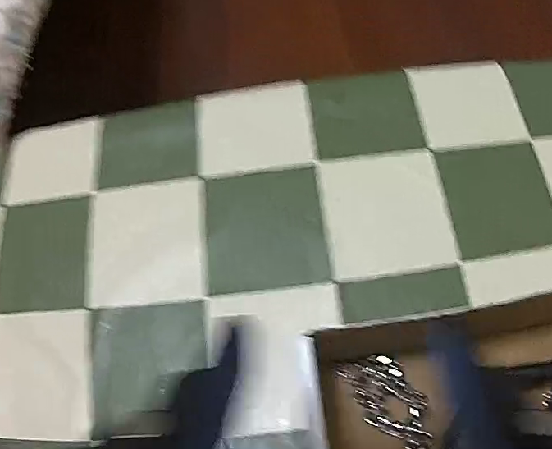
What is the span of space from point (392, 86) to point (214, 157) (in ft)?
0.441

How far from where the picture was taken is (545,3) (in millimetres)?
969

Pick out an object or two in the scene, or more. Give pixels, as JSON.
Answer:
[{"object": "silver chain", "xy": [388, 403]}]

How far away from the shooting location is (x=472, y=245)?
287mm

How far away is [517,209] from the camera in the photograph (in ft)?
0.965

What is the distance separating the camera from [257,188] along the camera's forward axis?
31.6cm

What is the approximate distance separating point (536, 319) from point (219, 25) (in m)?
0.921

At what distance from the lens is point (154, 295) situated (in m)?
0.292

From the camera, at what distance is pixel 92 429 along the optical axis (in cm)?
26.2

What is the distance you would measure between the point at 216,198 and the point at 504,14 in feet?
3.113

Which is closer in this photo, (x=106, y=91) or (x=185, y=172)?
(x=185, y=172)

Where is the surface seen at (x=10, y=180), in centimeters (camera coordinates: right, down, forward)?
(-19.9, -2.9, 33.6)

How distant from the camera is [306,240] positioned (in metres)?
0.299

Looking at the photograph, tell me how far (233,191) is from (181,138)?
57 mm

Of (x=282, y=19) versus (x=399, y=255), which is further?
(x=282, y=19)

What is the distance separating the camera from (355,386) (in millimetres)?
257

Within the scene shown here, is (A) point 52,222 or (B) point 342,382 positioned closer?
(B) point 342,382

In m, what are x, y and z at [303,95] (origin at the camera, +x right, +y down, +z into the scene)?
(0.019, -0.090, 0.343)
